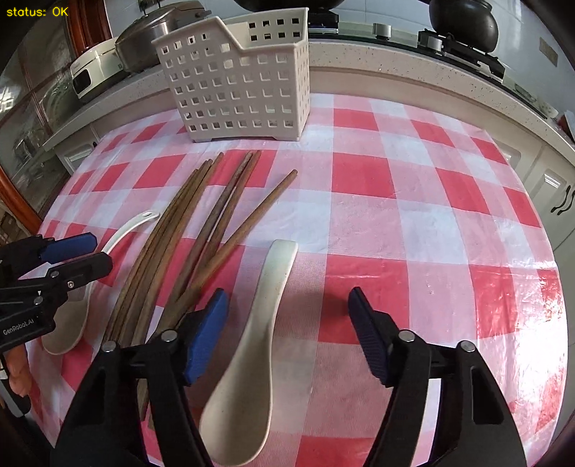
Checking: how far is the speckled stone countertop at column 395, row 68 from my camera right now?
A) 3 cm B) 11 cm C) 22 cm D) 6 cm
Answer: C)
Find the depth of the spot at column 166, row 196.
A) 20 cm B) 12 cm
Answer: A)
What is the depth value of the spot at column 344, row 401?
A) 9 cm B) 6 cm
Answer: A)
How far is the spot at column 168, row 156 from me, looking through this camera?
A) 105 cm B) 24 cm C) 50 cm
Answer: B)
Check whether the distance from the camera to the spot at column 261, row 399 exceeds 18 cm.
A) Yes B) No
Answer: B)
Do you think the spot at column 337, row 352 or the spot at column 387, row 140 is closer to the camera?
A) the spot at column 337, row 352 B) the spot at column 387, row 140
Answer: A)
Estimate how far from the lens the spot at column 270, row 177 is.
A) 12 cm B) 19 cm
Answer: B)
